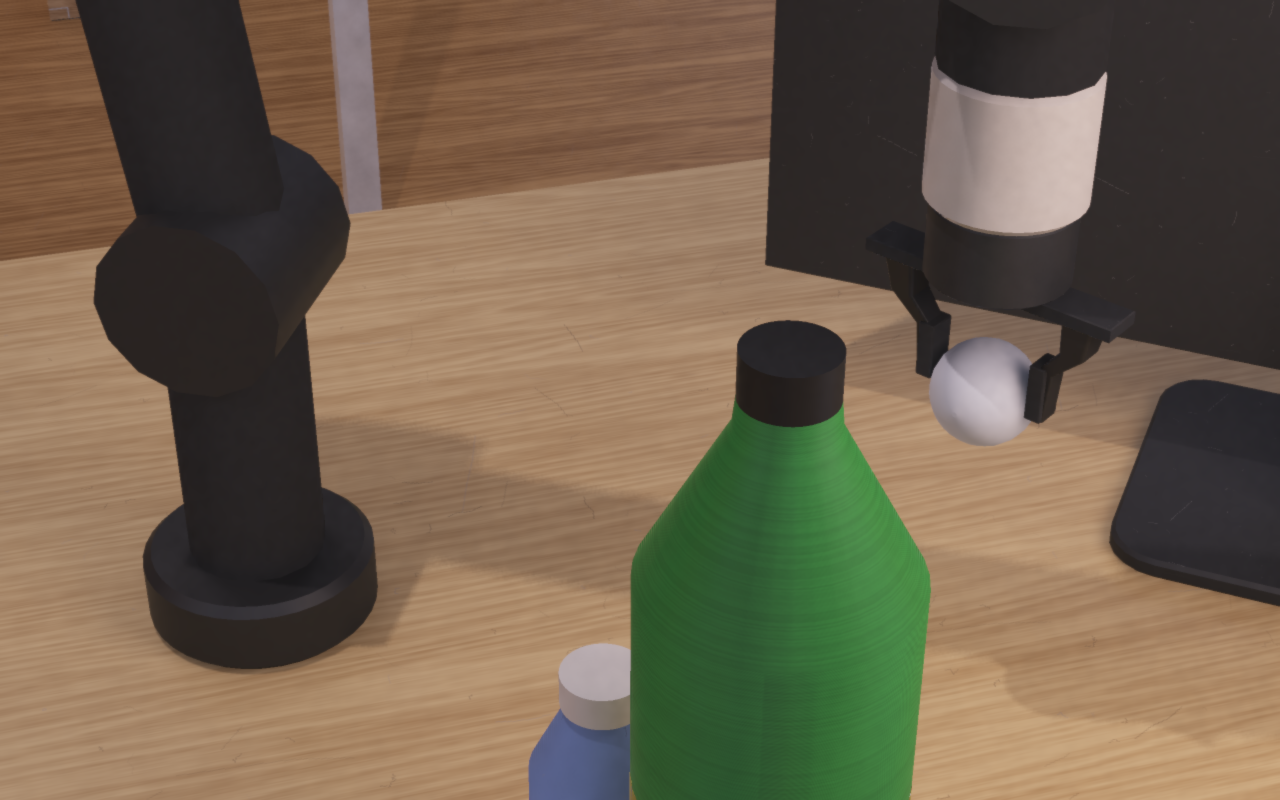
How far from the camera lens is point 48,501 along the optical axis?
3.480ft

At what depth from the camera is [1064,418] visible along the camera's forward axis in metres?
1.125

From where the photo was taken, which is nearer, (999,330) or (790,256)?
(790,256)

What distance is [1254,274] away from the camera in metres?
1.003

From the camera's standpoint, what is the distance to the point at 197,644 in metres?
0.950

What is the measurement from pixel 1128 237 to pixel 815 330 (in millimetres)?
457

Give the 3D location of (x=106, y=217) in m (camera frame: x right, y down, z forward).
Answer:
(-0.718, -0.246, 2.921)

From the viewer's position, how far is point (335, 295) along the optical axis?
1227 millimetres

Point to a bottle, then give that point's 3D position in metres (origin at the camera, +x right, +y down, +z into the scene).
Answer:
(778, 603), at (0.038, 0.056, 0.599)

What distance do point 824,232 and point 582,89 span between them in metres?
2.222

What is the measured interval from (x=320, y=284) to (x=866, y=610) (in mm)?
374

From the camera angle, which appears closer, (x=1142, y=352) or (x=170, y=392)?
(x=170, y=392)

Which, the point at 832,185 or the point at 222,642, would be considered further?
the point at 832,185

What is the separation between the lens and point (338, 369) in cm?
116.2

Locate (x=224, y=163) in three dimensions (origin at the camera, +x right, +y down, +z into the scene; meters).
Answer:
(-0.162, -0.092, 0.847)

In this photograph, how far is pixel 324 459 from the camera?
1092 mm

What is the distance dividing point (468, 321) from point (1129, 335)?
36.7 cm

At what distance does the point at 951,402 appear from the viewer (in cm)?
83.4
